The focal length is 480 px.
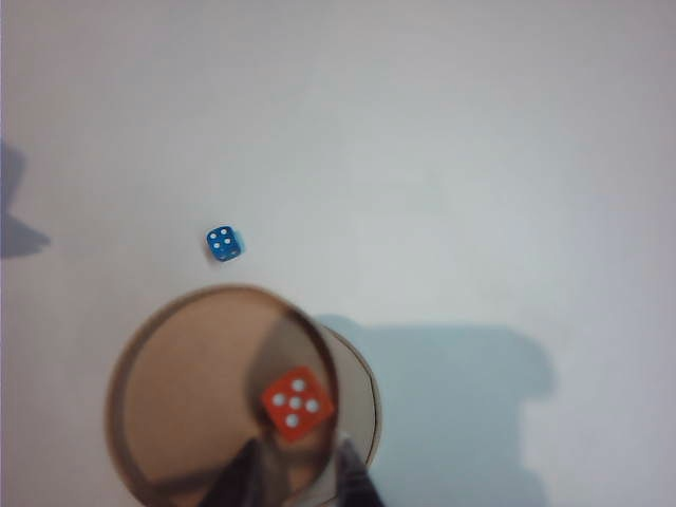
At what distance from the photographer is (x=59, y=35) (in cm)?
26.8

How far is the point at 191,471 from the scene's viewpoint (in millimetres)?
105

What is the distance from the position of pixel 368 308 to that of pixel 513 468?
8.3cm

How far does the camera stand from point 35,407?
200mm

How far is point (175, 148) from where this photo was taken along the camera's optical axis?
0.239 m

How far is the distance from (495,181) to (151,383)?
0.569 feet

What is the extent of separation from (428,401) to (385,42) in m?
0.182

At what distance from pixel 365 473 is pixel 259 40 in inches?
9.34

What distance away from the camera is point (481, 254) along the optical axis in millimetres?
213

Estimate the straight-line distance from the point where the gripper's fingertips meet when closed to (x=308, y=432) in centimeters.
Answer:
0.7

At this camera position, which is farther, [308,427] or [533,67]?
[533,67]

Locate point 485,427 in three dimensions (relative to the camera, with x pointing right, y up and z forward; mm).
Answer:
(55, -69, 190)

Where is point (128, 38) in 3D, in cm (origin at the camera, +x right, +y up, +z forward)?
(-11.8, 11.7, 26.4)

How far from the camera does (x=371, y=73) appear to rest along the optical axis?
0.816 feet

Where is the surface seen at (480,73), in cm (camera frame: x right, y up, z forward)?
(6.9, 9.1, 24.5)

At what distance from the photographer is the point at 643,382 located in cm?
19.2

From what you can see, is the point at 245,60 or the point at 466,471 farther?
the point at 245,60

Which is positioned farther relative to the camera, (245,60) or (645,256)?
(245,60)

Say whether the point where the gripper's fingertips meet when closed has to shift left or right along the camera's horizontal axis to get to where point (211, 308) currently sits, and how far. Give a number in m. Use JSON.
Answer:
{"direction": "left", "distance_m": 0.023}

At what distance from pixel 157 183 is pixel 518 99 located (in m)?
0.181

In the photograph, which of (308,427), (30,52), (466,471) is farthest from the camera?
(30,52)

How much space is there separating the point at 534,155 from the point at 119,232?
19.8 cm

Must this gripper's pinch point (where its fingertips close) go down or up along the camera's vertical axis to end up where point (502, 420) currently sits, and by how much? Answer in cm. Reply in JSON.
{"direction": "down", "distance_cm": 2.9}

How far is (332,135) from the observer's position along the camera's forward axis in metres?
0.237

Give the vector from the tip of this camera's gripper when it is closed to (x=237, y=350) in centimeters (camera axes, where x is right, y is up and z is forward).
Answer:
(-1.6, 1.4, 1.8)

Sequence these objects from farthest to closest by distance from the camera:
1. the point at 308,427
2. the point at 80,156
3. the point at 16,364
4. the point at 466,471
1. the point at 80,156
2. the point at 16,364
3. the point at 466,471
4. the point at 308,427

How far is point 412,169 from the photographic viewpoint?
9.01 inches
